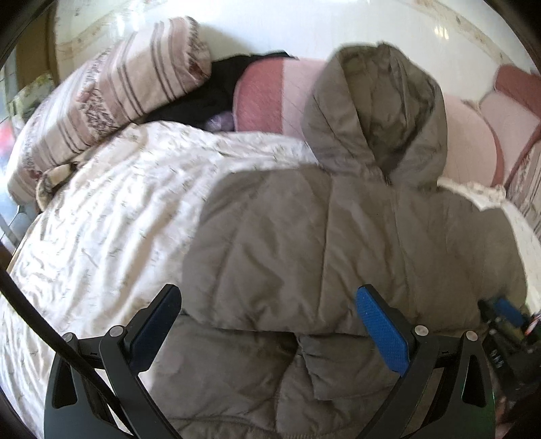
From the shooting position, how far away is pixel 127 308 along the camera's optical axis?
6.75 inches

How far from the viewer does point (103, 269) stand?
202 millimetres

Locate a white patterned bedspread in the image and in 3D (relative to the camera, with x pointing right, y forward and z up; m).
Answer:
(101, 220), at (-0.280, 0.265, 0.010)

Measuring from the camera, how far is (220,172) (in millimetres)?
338

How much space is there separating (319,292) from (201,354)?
0.321ft

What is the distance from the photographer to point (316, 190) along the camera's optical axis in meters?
0.199

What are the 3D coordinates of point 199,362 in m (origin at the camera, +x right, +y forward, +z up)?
(-0.051, 0.123, -0.100)

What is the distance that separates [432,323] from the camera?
0.377 feet

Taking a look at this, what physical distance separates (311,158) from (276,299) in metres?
0.278

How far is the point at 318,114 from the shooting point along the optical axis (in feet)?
0.899

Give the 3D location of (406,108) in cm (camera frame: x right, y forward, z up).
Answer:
(24.2, 26.4, 20.9)

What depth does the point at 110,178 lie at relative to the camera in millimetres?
329

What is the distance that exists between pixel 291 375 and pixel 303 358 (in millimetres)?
16

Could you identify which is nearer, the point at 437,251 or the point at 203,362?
the point at 203,362

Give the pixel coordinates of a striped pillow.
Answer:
(112,95)

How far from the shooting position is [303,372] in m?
0.122

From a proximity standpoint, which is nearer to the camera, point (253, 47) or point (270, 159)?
point (270, 159)

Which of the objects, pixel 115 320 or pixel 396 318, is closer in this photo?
pixel 396 318

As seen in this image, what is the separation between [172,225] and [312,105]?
269 mm

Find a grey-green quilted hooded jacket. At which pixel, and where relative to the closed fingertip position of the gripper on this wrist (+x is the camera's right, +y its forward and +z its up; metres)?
[321, 243], offset (0.040, 0.026, 0.021)
